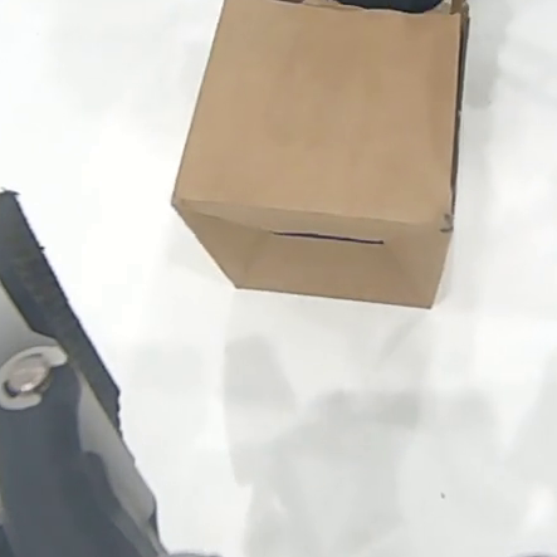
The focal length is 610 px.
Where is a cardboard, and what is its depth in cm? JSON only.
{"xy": [322, 146], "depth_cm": 17.9}
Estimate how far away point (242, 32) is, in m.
0.196
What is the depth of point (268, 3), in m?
0.201
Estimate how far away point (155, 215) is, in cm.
26.0
